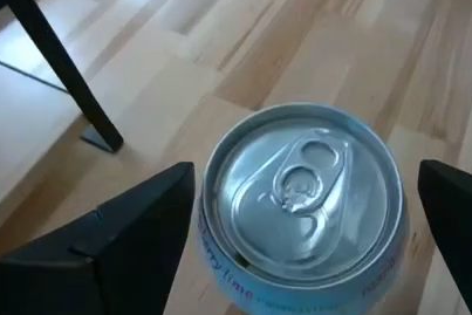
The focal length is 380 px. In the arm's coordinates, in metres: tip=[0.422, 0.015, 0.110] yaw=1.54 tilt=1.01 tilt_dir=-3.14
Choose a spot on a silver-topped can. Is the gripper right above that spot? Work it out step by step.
Silver-topped can: at (302, 214)
Spot straight below the gripper: (310, 179)
Offset right in the image ≈ -0.003 m
Offset up in the image ≈ -0.010 m
Image right, in the arm's axes = (cos(yaw), sin(yaw)) = (cos(1.54), sin(1.54)) = (0.031, 1.000)
Image up, in the arm's axes = (-sin(yaw), cos(yaw)) = (-1.000, 0.031)
Move = offset right × image right + offset up × image up = -0.003 × (0.031, 1.000) + (-0.010) × (-1.000, 0.031) = (0.010, -0.003) m
Goal = tip + move = (0.422, 0.015) + (0.010, -0.003) = (0.432, 0.012) m
Length of the move = √(0.010² + (-0.003)²) = 0.010 m
Lined up (within 0.02 m)? 0.010 < 0.02, so yes
